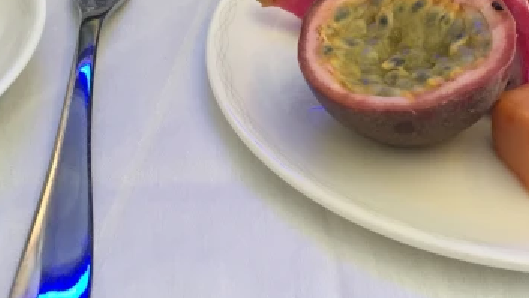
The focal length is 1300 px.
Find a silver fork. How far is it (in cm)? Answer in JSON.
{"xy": [68, 169], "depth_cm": 36.7}
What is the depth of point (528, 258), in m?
0.332
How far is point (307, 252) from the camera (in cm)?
35.1
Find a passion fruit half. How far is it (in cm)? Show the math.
Pixel: (408, 54)
Edges: (298, 59), (513, 51)
Apparent span = sqrt((513 - 298)^2 + (59 - 51)^2) = 215 px
Real span: about 6.1 cm
Depth = focal length * real span / apparent span = 1300 * 6.1 / 215 = 36.9 cm
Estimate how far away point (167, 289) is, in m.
0.340
